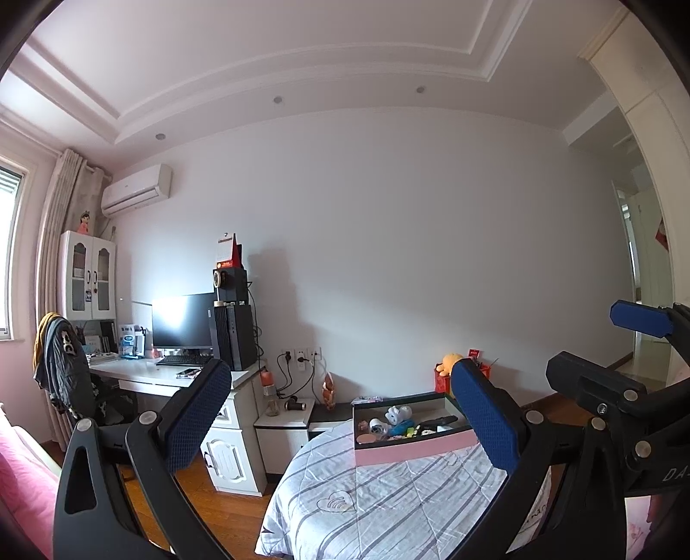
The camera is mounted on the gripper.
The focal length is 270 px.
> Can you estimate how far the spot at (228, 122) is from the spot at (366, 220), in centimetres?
Roughly 141.7 cm
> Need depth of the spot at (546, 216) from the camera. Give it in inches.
Roughly 66.6 in
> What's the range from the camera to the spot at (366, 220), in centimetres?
Roughly 173.4 cm
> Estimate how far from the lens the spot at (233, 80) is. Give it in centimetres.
Roughly 135.5 cm
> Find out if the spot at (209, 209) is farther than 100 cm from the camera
Yes
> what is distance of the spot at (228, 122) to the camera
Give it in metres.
Roughly 1.757 m
